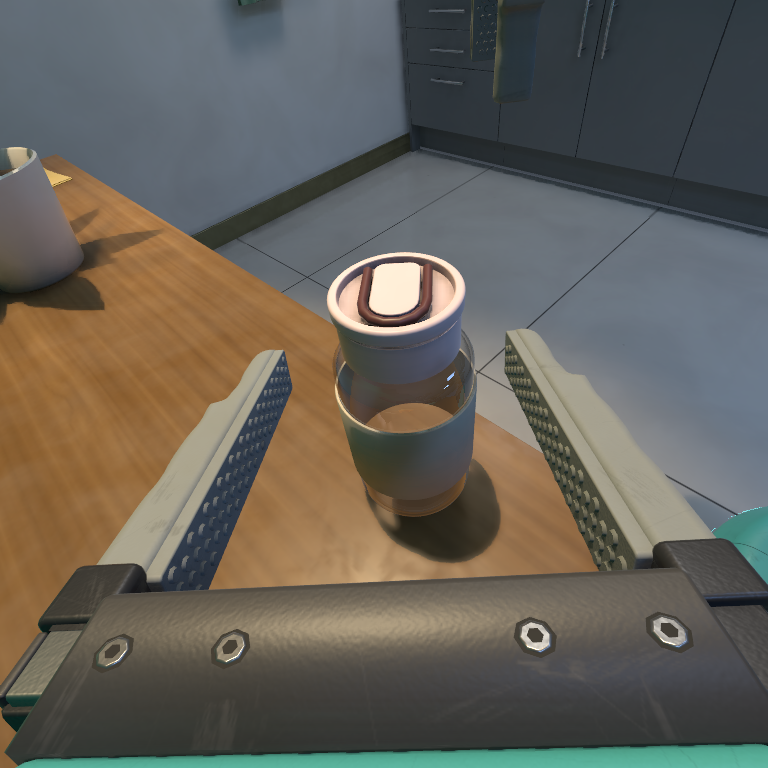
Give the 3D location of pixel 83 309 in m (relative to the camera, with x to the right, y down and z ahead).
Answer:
(-0.383, -0.095, 0.569)

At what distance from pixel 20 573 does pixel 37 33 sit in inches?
70.37

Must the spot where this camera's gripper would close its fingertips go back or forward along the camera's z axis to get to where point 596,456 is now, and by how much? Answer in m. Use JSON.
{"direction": "back", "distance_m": 0.073}

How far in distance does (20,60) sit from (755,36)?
2277 mm

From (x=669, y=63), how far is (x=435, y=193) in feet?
3.333

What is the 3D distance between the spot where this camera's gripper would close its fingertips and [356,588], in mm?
114

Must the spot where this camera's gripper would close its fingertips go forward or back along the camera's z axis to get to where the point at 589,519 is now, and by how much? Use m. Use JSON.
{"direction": "back", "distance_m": 0.077}

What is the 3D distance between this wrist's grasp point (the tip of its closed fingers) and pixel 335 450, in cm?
22.3

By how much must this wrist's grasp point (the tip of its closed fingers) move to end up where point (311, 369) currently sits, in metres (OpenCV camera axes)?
(-0.077, -0.006, 0.279)

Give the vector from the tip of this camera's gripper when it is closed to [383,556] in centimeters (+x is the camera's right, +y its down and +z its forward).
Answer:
(-0.5, 12.9, 14.2)

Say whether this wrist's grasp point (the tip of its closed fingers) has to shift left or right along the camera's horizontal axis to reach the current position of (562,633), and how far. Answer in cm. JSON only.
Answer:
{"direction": "right", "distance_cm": 1.7}

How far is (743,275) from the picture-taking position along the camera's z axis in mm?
1548

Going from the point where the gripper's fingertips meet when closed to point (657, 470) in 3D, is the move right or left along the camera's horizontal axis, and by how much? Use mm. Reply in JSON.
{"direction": "right", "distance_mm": 51}

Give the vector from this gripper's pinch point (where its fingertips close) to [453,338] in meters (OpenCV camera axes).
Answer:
(0.031, -0.014, 0.057)

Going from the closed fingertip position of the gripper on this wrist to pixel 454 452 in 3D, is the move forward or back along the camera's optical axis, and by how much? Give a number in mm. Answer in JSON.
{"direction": "forward", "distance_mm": 104}

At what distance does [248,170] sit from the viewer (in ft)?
6.682

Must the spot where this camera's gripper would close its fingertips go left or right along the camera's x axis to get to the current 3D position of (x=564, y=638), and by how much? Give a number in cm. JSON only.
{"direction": "right", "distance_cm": 1.7}

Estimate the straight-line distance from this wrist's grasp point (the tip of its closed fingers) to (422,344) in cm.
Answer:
4.7

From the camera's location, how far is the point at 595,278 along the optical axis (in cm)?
162.6

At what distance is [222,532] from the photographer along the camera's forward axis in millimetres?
104
